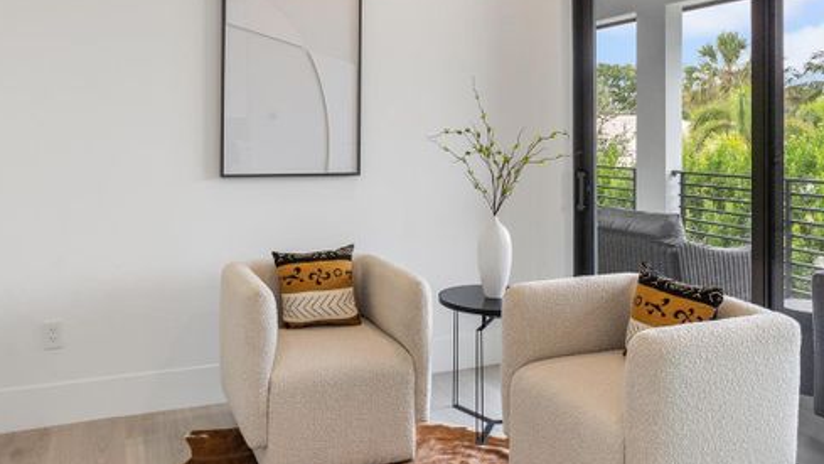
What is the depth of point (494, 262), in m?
3.06
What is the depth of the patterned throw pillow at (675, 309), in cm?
245.5
